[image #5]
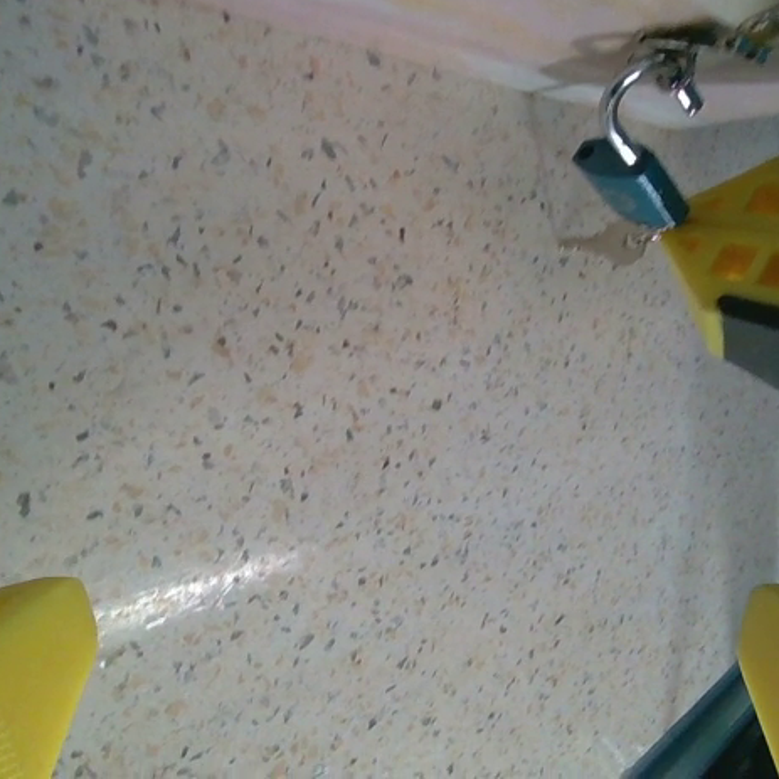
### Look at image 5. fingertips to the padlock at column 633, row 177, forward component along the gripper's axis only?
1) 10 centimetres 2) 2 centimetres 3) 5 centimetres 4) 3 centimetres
1

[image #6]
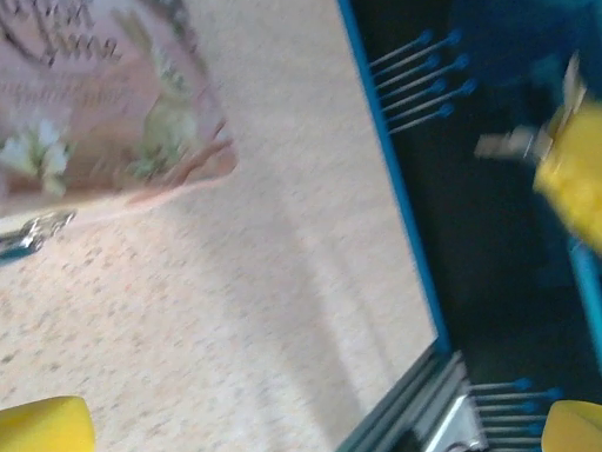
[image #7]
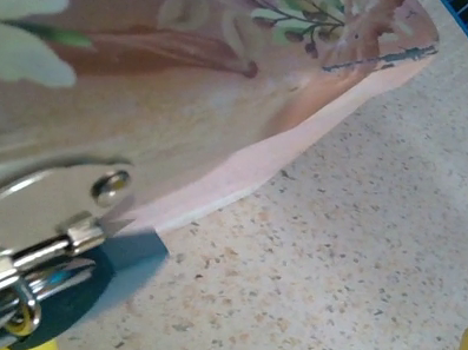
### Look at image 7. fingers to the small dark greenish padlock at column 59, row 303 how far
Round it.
4 centimetres

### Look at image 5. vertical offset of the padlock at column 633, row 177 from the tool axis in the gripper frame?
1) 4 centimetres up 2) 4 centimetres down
1

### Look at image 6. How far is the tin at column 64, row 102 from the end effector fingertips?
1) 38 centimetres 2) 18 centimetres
2

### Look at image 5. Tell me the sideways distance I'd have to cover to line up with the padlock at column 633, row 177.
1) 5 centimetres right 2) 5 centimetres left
1

